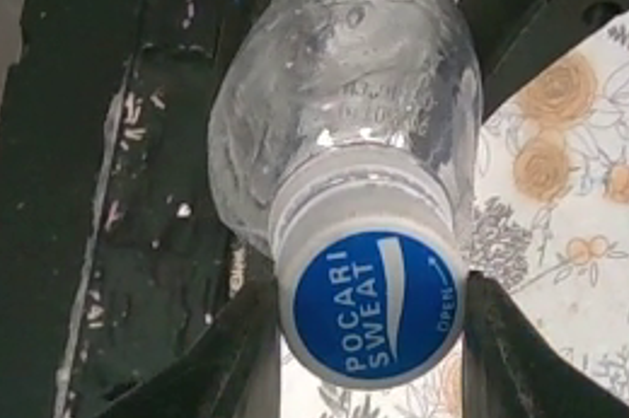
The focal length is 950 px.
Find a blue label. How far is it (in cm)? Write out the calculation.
Position in the image: (376, 303)
Edge pixels: (319, 360), (431, 249)
Span in the image = √((431 - 319)² + (360 - 249)²) = 158 px
Physical span ≈ 2.4 cm
Distance = focal length × physical span / span in the image = 950 × 2.4 / 158 = 14.4 cm
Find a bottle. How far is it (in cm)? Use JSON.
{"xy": [344, 126], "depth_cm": 17.0}
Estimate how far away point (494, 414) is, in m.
0.094
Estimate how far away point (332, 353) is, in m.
0.143
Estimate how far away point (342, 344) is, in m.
0.143
